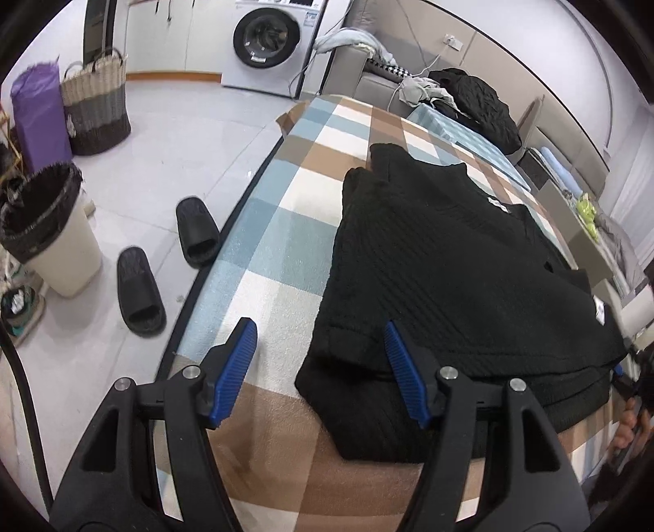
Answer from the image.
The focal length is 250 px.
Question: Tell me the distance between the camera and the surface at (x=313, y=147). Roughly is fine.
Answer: 0.29 m

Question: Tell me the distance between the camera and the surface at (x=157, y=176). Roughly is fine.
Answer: 1.02 m

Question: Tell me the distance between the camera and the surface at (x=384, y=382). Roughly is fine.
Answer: 0.13 m

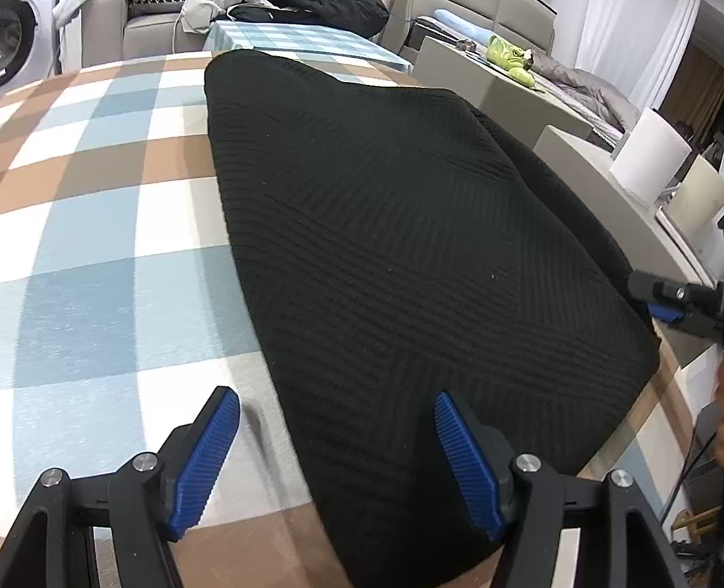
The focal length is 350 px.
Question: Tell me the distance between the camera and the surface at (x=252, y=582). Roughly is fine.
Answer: 0.10 m

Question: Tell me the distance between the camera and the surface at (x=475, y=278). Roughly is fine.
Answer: 0.18 m

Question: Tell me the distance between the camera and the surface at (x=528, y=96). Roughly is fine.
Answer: 0.75 m

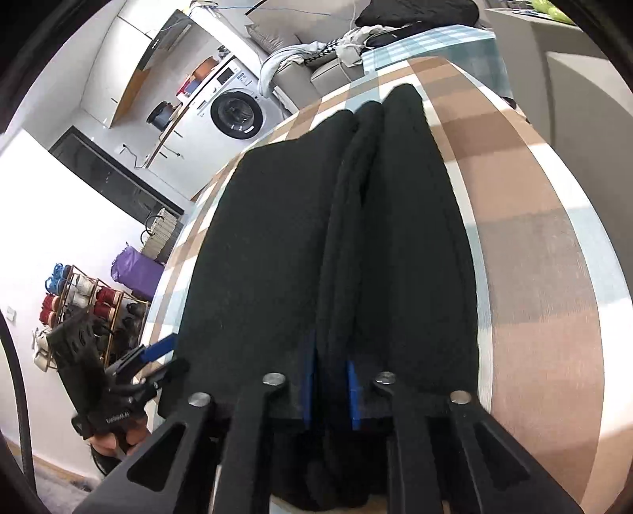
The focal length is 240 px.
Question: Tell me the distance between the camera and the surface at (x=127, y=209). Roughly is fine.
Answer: 2.70 m

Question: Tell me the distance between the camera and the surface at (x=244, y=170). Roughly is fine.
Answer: 0.26 m

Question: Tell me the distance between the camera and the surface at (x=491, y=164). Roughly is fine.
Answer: 0.15 m

